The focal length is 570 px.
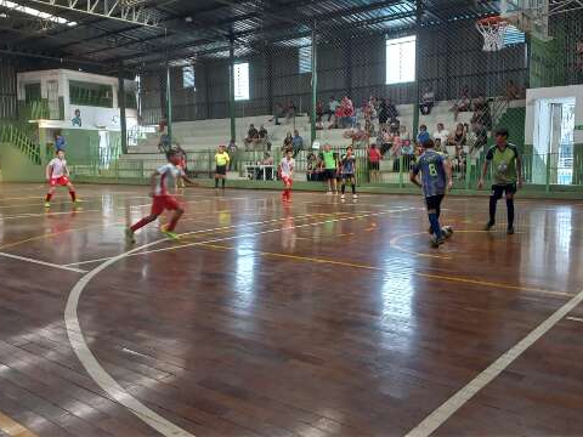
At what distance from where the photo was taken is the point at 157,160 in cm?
3370

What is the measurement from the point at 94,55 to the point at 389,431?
40.8 metres

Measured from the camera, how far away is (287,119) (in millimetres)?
33281

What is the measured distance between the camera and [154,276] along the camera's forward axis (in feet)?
24.0

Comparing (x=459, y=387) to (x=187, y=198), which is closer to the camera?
(x=459, y=387)

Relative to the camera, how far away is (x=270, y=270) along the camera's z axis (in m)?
7.64

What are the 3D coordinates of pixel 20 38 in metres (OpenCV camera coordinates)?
(-17.23, -11.45, 36.33)

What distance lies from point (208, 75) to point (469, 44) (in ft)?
60.7

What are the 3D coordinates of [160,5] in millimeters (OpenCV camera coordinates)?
(-6004, -9805, 26318)

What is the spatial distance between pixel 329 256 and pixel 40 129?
34.3 m

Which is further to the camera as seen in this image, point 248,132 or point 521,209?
point 248,132

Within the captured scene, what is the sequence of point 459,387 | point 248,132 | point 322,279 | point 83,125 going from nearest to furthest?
point 459,387
point 322,279
point 248,132
point 83,125

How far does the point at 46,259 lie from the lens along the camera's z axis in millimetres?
8582

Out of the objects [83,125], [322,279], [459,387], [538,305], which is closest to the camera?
[459,387]

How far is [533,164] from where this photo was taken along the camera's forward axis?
20.3m

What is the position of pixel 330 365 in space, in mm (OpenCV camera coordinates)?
(286, 1068, 4140)

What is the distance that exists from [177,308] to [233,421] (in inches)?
101

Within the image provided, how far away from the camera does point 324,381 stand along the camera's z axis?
387 centimetres

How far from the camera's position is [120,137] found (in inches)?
1668

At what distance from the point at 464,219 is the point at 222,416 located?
428 inches

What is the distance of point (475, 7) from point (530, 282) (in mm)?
21977

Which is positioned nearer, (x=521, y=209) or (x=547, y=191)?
(x=521, y=209)

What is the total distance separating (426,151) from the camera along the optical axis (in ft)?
31.1
